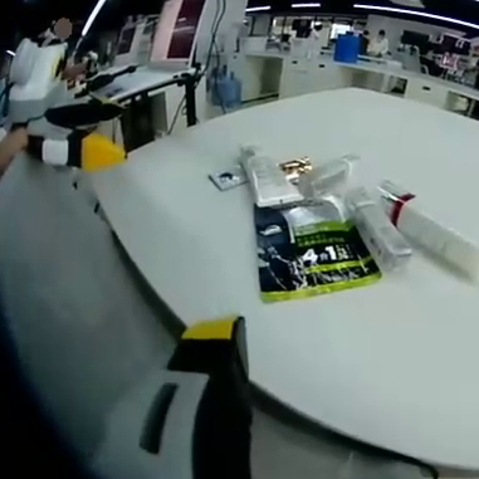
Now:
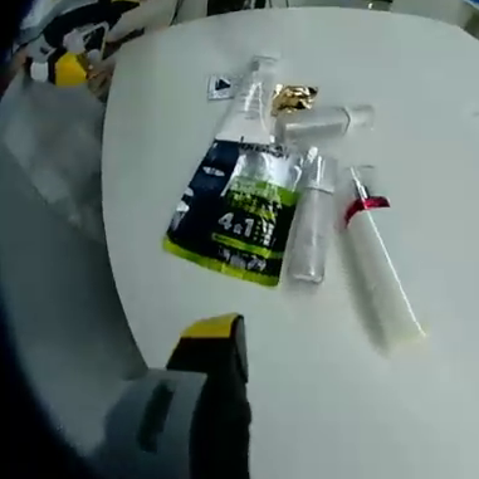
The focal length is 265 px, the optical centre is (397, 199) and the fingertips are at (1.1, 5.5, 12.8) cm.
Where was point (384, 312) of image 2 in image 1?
[457, 257]
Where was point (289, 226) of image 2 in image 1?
[361, 238]
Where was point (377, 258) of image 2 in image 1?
[433, 227]
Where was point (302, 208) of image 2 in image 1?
[364, 220]
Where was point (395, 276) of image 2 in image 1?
[450, 230]
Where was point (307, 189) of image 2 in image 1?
[359, 208]
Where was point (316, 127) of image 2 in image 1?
[332, 176]
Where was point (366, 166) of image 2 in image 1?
[385, 182]
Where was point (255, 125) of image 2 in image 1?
[284, 189]
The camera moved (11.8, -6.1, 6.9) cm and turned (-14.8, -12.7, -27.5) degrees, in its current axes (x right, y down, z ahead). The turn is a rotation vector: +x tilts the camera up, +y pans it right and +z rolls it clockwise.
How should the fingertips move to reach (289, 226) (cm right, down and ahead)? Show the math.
Same point in image 1: (361, 238)
Lens distortion: small
With the camera's turn undone = (361, 238) rotated by (14.8, 12.7, 27.5) degrees = (421, 164)
Shift in x = 421 − 289 = 132 px
Pixels from centre = 421 − 397 = 24 px
Depth = (focal length × move right − pixels from centre × move ahead) ÷ shift = (265 × 11.8 − 24 × 6.9) ÷ 132 = (3127 − 165.6) ÷ 132 = 2961.4 ÷ 132 = 22.4 cm
Right of the camera ≈ -9.7 cm
Down from the camera ≈ 2.5 cm
Offset = (right, down, depth) − fingertips = (-9.7, 2.5, 22.4) − (1.1, 5.5, 12.8) = (-10.8, -3.0, 9.6) cm
Would the fingertips close on that exact spot? no
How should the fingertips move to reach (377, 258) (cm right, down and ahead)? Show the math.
Same point in image 1: (433, 227)
Lens distortion: small
With the camera's turn undone = (433, 227) rotated by (14.8, 12.7, 27.5) degrees = (492, 189)
Shift in x = 492 − 377 = 115 px
Pixels from centre = 492 − 397 = 95 px
Depth = (focal length × move right − pixels from centre × move ahead) ÷ shift = (265 × 11.8 − 95 × 6.9) ÷ 115 = (3127 − 655.5) ÷ 115 = 2471.5 ÷ 115 = 21.5 cm
Right of the camera = (x − centre x) × depth ÷ focal length = (377 − 397) × 21.5 ÷ 265 = -1.6 cm
Down from the camera = (y − centre y) × depth ÷ focal length = (258 − 199) × 21.5 ÷ 265 = 4.8 cm
Offset = (right, down, depth) − fingertips = (-1.6, 4.8, 21.5) − (1.1, 5.5, 12.8) = (-2.7, -0.7, 8.7) cm
Would the fingertips close on that exact spot? no
